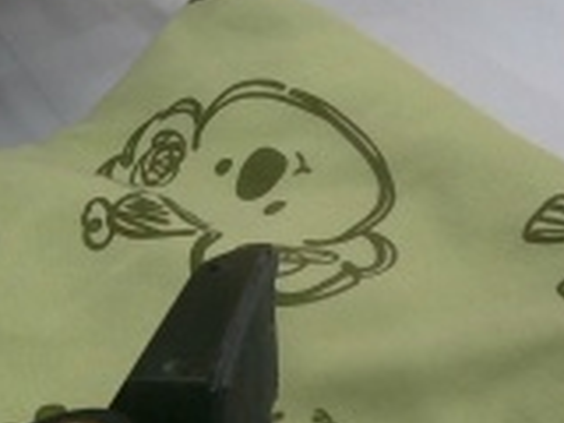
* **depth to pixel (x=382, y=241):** 17.8 cm.
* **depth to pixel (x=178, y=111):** 23.0 cm.
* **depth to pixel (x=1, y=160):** 22.0 cm.
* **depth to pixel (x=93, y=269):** 19.6 cm.
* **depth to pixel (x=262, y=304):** 9.4 cm.
